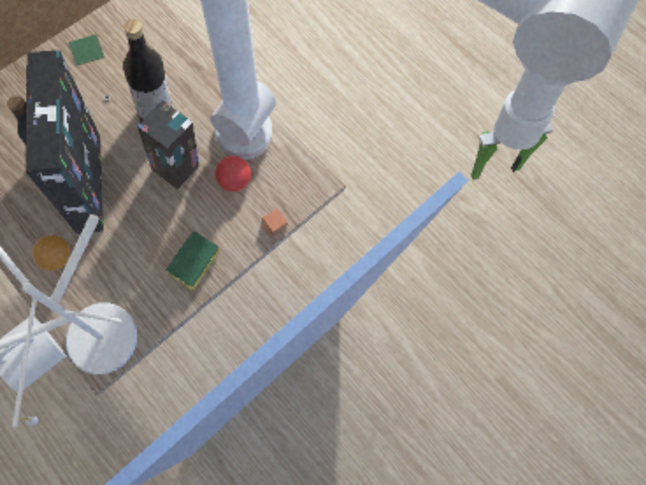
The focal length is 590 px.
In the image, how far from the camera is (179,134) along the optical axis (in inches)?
40.53

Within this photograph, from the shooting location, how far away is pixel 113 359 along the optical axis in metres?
1.069

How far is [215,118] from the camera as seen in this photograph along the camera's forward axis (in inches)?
44.68

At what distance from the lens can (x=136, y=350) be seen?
3.586 feet

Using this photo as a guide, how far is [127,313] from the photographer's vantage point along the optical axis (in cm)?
109.8

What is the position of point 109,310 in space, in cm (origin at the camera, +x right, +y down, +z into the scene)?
(-40.8, 12.9, 109.4)

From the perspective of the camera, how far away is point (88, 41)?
1273 millimetres

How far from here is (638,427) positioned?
2093 mm

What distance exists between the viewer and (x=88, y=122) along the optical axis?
110.0cm

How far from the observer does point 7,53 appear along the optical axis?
1.415m
